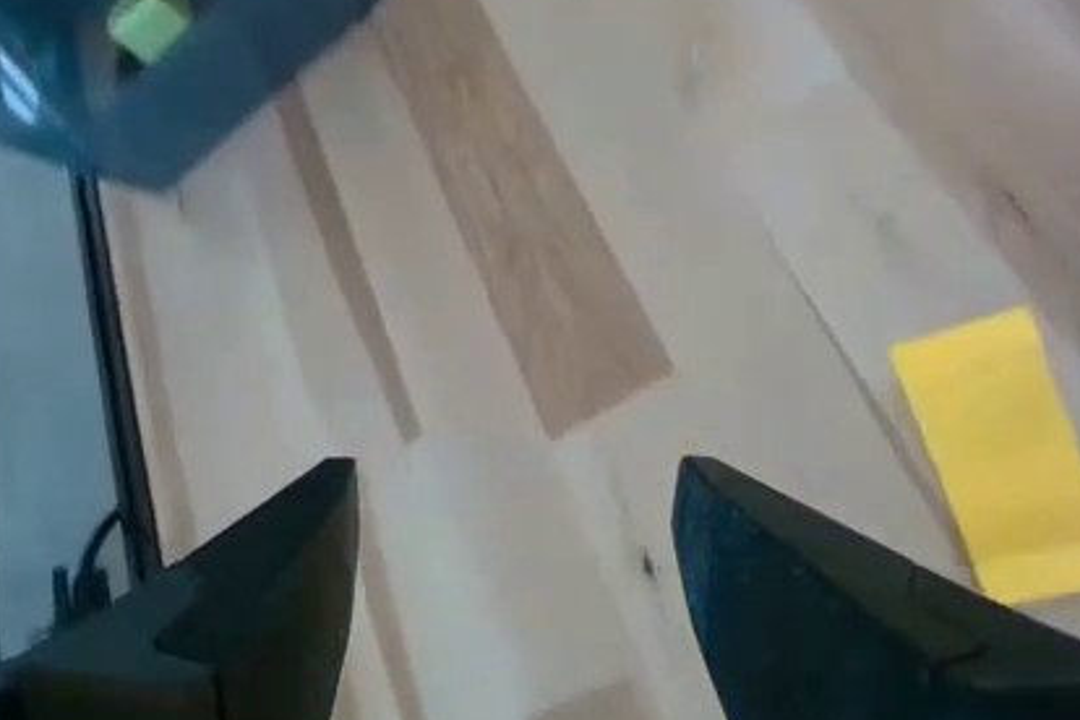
> What's the physical length of the yellow arch, in cm? Use a full sentence.
End to end, the yellow arch spans about 6.3cm.
> Depth reading at the yellow arch, in cm? Use a full sentence.
From the viewpoint of this photo, the yellow arch is 19.1cm away.
